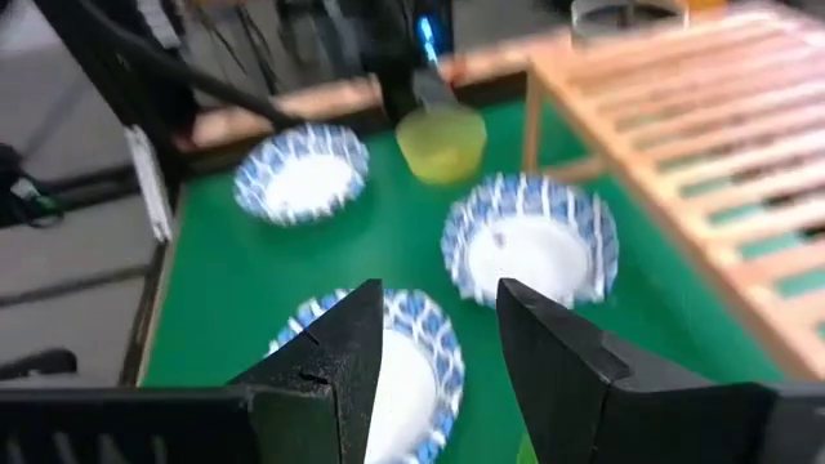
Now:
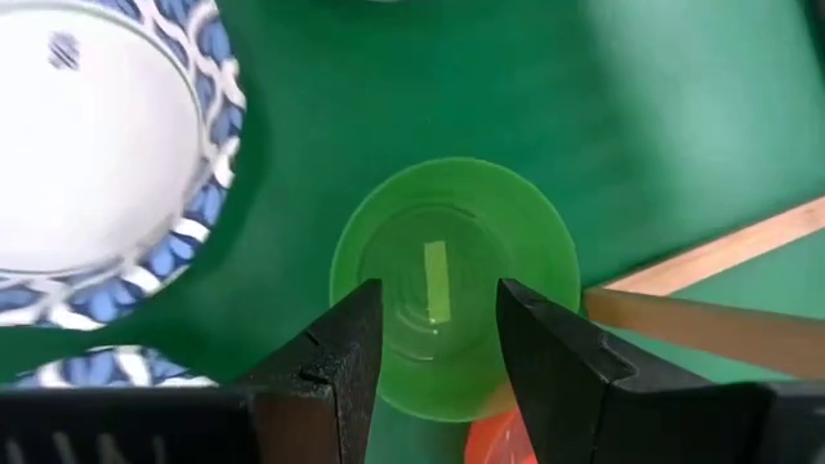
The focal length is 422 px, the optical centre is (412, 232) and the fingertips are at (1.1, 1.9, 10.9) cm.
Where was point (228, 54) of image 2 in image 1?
[457, 346]
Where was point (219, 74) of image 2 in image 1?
[452, 355]
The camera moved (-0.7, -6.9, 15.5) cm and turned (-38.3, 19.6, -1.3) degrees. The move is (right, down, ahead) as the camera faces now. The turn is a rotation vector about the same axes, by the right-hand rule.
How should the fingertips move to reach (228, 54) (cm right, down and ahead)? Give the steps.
Match in image 1: (457, 346)
Lens distortion: small
With the camera's turn undone = (457, 346) rotated by (38.3, -19.6, 1.3) degrees = (304, 46)
Disparity in x = 304 - 228 = 76 px
Pixels from centre = 304 - 412 = -108 px
Depth = (focal length × move right - pixels from centre × move ahead) / disparity = (422 × (-0.7) - (-108) × 15.5) / 76 = (-295.4 - (-1674)) / 76 = 1378.6 / 76 = 18.1 cm
Right of the camera = (x - centre x) × depth / focal length = (228 - 412) × 18.1 / 422 = -7.9 cm
Down from the camera = (y - centre y) × depth / focal length = (54 - 232) × 18.1 / 422 = -7.6 cm
Offset = (right, down, depth) - fingertips = (-7.9, -7.6, 18.1) - (1.1, 1.9, 10.9) = (-9.0, -9.5, 7.2) cm
Between the fingers? no
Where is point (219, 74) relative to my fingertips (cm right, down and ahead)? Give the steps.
Match in image 1: (452, 355)
Lens distortion: small
With the camera's turn undone = (452, 355) rotated by (38.3, -19.6, 1.3) degrees = (299, 56)
Disparity in x = 299 - 219 = 80 px
Pixels from centre = 299 - 412 = -113 px
Depth = (focal length × move right - pixels from centre × move ahead) / disparity = (422 × (-0.7) - (-113) × 15.5) / 80 = (-295.4 - (-1751.5)) / 80 = 1456.1 / 80 = 18.2 cm
Right of the camera = (x - centre x) × depth / focal length = (219 - 412) × 18.2 / 422 = -8.3 cm
Down from the camera = (y - centre y) × depth / focal length = (74 - 232) × 18.2 / 422 = -6.8 cm
Offset = (right, down, depth) - fingertips = (-8.3, -6.8, 18.2) - (1.1, 1.9, 10.9) = (-9.4, -8.7, 7.3) cm
Between the fingers? no
